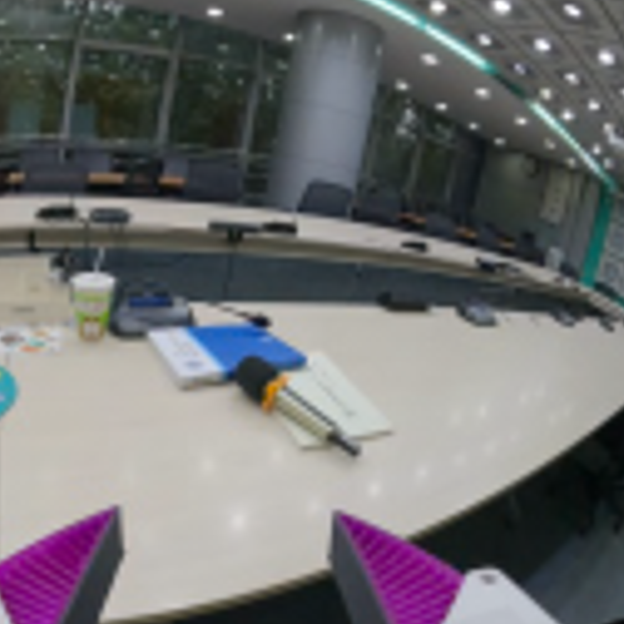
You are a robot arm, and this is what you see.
**Question:** Between the cup at <96, 299> and the surface at <264, 96>, which is at greater depth? Use a full sentence.
**Answer:** In this photo, of the cup at <96, 299> and the surface at <264, 96>, the more distant one is the surface at <264, 96>.

**Question:** How far off is the surface at <61, 136> from the cup at <96, 299>, in centimeters? Use a full sentence.
**Answer:** The actual distance between the cup at <96, 299> and the surface at <61, 136> is close to 493 centimeters.

**Question:** Looking at this photo, what's the depth of the surface at <279, 175>, in centimeters? Use a full sentence.
**Answer:** The surface at <279, 175> has a depth from the camera of 463 centimeters.

**Question:** How far is the large cream table at <170, 472> from me, looking through this camera, in centimeters? Use a full sentence.
**Answer:** From the lens, the large cream table at <170, 472> is about 56 centimeters away.

**Question:** Depth-wise, how much farther is the surface at <200, 2> than the surface at <284, 507>, in centimeters? Use a full sentence.
**Answer:** The surface at <200, 2> sits deeper in the scene than the surface at <284, 507>, by 349 centimeters.

**Question:** Report the depth value at the surface at <255, 61>. I need it in centimeters. Use a full sentence.
**Answer:** The distance from the camera to the surface at <255, 61> is 554 centimeters.

**Question:** Measure how far the surface at <200, 2> and the large cream table at <170, 472> are from each other. I need it in centimeters. Use a full sentence.
**Answer:** The straight-line distance between the surface at <200, 2> and the large cream table at <170, 472> is 537 centimeters.

**Question:** The surface at <61, 136> is how far from the camera, in centimeters? Use a full sentence.
**Answer:** The z-distance from the camera to the surface at <61, 136> is 439 centimeters.

